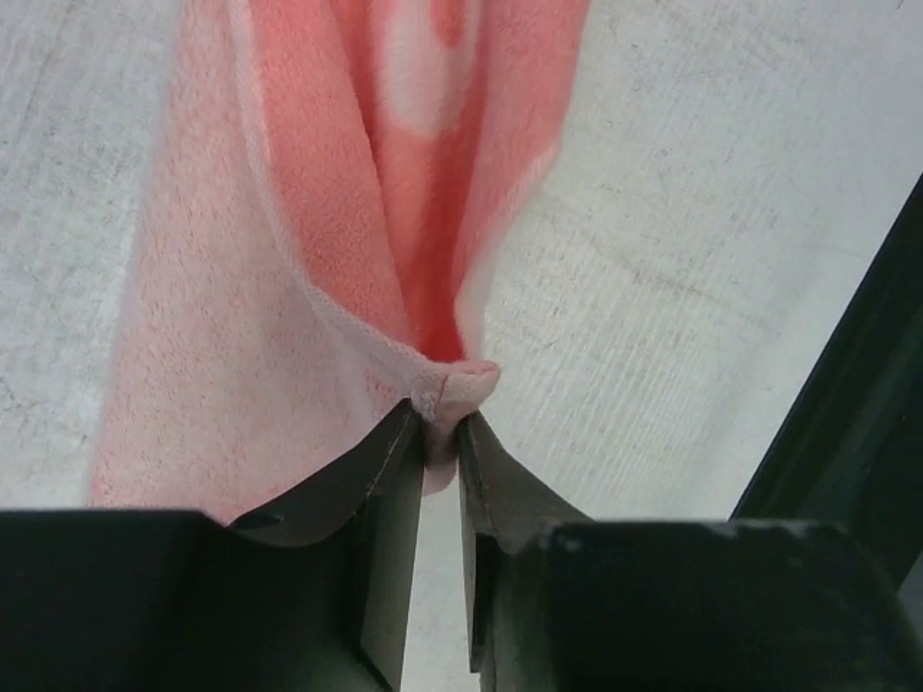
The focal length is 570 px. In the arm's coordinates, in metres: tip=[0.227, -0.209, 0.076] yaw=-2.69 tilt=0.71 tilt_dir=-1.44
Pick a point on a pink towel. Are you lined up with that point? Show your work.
Pink towel: at (351, 154)
Where the gripper would land if lowered straight down: (439, 417)
Error right in the image ~ -0.018 m
Error up in the image ~ 0.070 m
Image right, in the arm's axes = (cos(yaw), sin(yaw)) = (cos(-2.69), sin(-2.69)) = (-0.900, -0.436)
Image up, in the arm's axes = (-sin(yaw), cos(yaw)) = (0.436, -0.900)
Move = error right * image right + error up * image up = -0.018 * (-0.900, -0.436) + 0.070 * (0.436, -0.900) = (0.047, -0.055) m
Target = tip + move = (0.227, -0.209) + (0.047, -0.055) = (0.274, -0.264) m
Length of the move = sqrt(0.047**2 + (-0.055)**2) = 0.072 m
Lined up (within 0.02 m)? 0.072 >= 0.02, so no
